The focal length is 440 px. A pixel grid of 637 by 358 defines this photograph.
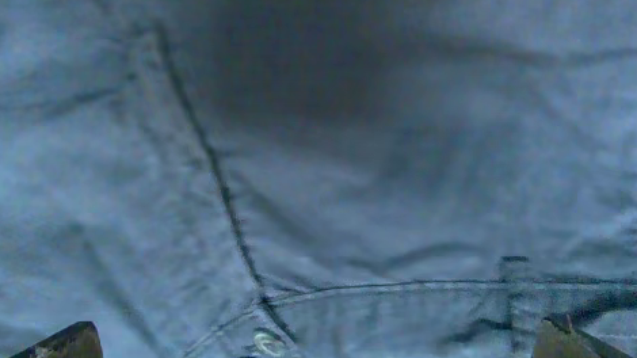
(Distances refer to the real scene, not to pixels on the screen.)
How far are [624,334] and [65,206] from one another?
30.1 centimetres

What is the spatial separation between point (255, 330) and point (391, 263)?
3.10 inches

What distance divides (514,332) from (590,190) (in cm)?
8.6

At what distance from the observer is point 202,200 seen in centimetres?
22.4

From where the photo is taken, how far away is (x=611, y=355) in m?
0.075

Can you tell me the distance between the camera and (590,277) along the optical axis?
0.766 feet

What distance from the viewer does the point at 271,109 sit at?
0.225 metres

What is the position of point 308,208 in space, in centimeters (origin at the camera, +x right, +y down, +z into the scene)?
(-0.5, 1.5, 22.7)

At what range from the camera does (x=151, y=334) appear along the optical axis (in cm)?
22.3

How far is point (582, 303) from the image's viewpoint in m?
0.233

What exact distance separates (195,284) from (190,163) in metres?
0.062

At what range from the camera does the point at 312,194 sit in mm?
227

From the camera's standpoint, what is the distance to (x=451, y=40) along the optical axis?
227 millimetres

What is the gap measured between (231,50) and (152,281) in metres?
0.124

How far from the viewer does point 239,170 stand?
0.738 feet

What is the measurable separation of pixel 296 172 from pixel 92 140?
104 millimetres

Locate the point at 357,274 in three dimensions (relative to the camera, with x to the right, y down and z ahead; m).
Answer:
(0.020, 0.050, 0.229)

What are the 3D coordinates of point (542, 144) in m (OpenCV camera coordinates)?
(0.118, -0.018, 0.232)
